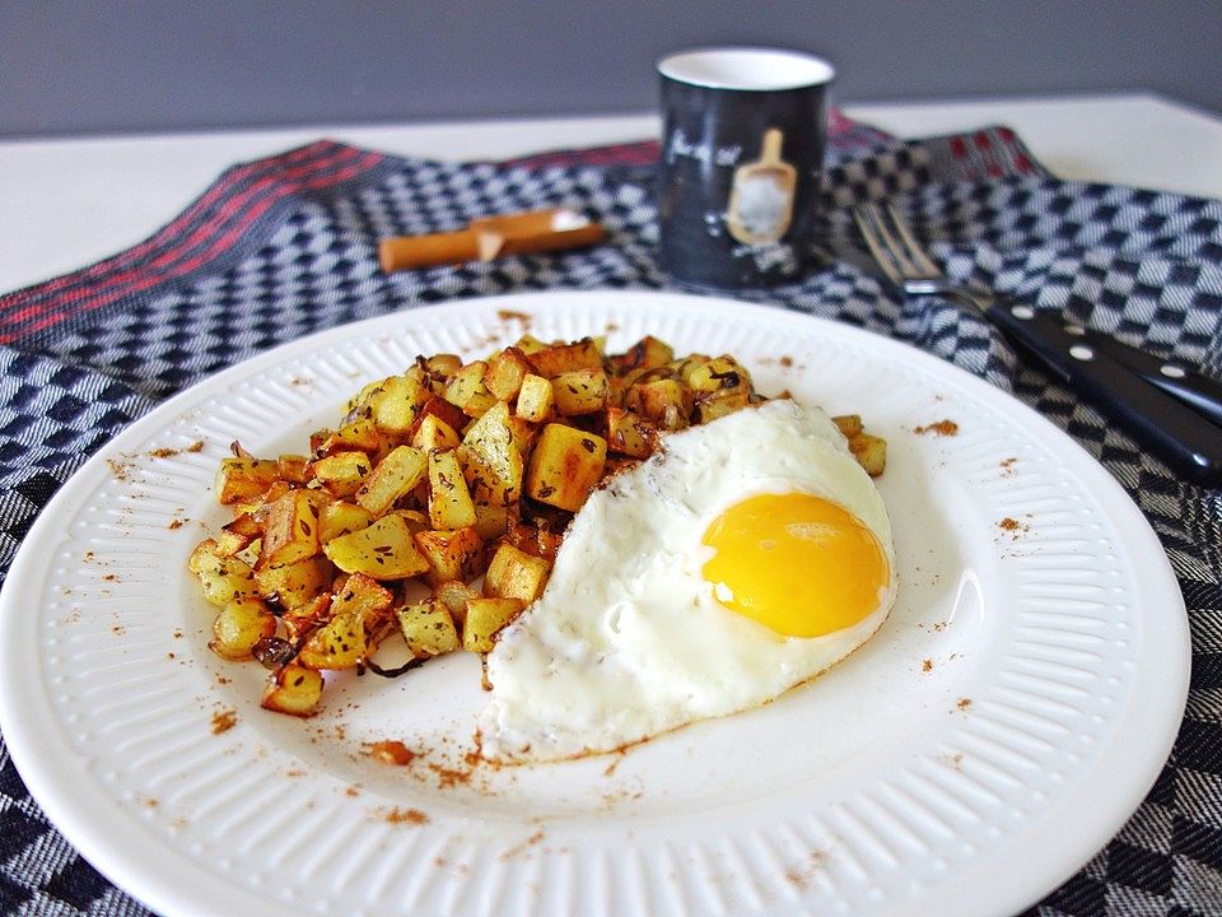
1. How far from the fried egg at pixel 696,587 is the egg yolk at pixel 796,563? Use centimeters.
2.5cm
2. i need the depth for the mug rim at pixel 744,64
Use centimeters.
56.8cm
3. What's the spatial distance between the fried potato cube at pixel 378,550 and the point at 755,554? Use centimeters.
9.4cm
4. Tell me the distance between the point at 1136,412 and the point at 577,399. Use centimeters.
16.6cm
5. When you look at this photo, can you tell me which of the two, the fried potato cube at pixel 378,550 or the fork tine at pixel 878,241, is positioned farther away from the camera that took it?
the fork tine
